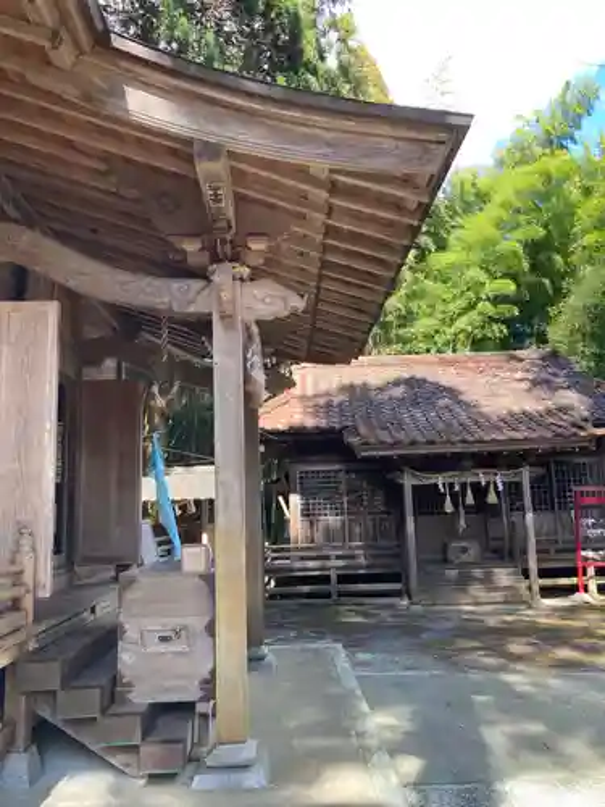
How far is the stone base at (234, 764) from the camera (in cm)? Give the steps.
Edges: (193, 775), (268, 773)
Physical span: about 37.7 cm
Span in the image = sqrt((268 - 193)^2 + (775 - 773)^2) = 75 px
Focal length: about 730 px
Depth = focal length * physical span / span in the image = 730 * 37.7 / 75 = 366.9 cm
